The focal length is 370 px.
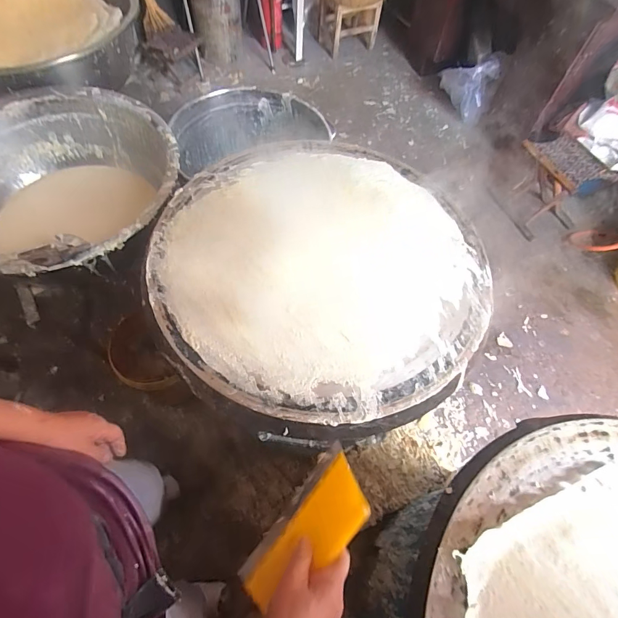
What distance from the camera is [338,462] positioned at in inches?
19.02

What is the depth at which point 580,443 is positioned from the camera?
1.794 ft

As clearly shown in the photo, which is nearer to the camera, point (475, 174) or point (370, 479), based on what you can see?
point (370, 479)

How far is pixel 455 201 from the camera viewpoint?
1.851 meters

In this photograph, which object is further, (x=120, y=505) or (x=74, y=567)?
(x=120, y=505)

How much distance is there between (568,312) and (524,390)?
1.463ft

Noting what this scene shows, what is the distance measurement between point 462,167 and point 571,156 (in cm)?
48.6

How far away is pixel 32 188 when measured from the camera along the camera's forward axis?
1.035 metres

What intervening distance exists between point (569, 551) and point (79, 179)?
4.369 ft

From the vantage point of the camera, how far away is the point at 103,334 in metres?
1.401

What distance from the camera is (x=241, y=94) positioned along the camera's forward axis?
1314mm

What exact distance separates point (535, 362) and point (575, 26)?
57.99 inches

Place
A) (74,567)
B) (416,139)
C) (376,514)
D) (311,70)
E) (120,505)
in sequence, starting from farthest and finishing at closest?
(311,70), (416,139), (376,514), (120,505), (74,567)

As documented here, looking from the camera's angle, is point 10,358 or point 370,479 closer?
point 370,479

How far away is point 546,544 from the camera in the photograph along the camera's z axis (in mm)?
475

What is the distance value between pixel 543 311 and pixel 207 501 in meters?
1.457

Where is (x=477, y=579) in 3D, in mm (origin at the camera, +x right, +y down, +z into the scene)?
(204, 328, 454)

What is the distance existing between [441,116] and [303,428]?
2084mm

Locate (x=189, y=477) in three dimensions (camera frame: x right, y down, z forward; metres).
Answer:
(-0.372, 0.523, 1.162)

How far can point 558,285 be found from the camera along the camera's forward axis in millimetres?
1601

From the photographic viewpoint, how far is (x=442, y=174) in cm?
196.8

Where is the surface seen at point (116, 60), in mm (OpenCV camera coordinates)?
(-578, -748, 1127)

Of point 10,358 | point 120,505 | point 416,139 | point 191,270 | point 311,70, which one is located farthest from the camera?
point 311,70
